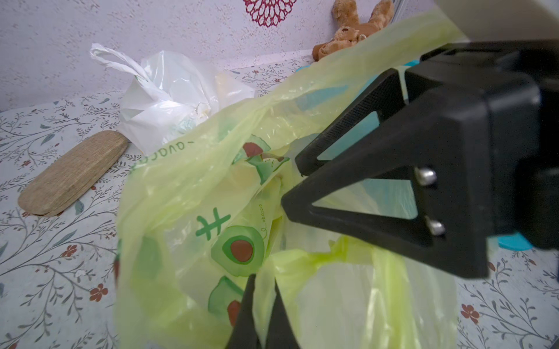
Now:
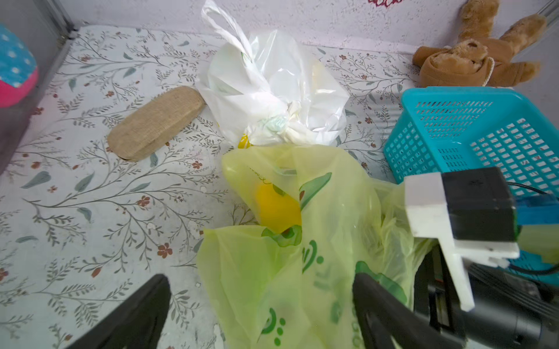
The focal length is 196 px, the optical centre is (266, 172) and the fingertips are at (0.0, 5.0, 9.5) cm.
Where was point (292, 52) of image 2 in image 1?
[187, 67]
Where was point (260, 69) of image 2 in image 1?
[158, 86]
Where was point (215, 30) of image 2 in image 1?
[105, 65]
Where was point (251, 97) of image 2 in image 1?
[154, 109]
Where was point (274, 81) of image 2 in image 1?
[174, 91]
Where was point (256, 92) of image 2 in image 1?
[157, 103]
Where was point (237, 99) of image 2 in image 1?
[142, 116]
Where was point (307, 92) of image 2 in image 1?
[212, 95]
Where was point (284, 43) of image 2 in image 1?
[176, 60]
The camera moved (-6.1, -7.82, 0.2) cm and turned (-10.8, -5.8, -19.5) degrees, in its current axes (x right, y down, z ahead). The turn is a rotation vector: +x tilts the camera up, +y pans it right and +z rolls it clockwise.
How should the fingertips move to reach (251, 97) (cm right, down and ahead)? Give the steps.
Same point in image 1: (154, 109)
Lens distortion: small
Corrected for the turn = (154, 109) rotated by (10.8, 5.8, 19.5) degrees = (204, 36)
Parallax in y = 36 − 97 = -61 px
Pixels from centre = 36 − 172 = -136 px
Depth = (focal length × move down − pixels from centre × move ahead) / parallax = (196 × (-7.82) − (-136) × 0.2) / (-61) = (-1532.72 − (-27.2)) / (-61) = -1505.52 / (-61) = 24.7 cm
Right of the camera ≈ -1.8 cm
Down from the camera ≈ -8.8 cm
From the fingertips = (right, down, depth) − fingertips = (-1.8, -8.8, 24.7) − (0.0, 5.0, 9.5) = (-1.8, -13.8, 15.2) cm
Between the fingers? no
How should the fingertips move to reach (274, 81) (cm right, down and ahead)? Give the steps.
Same point in image 1: (174, 91)
Lens distortion: small
Corrected for the turn = (174, 91) rotated by (10.8, 5.8, 19.5) degrees = (229, 22)
Parallax in y = 22 − 81 = -59 px
Pixels from centre = 22 − 172 = -150 px
Depth = (focal length × move down − pixels from centre × move ahead) / parallax = (196 × (-7.82) − (-150) × 0.2) / (-59) = (-1532.72 − (-30)) / (-59) = -1502.72 / (-59) = 25.5 cm
Right of the camera ≈ 1.1 cm
Down from the camera ≈ -11.2 cm
From the fingertips = (right, down, depth) − fingertips = (1.1, -11.2, 25.5) − (0.0, 5.0, 9.5) = (1.1, -16.2, 16.0) cm
Between the fingers? no
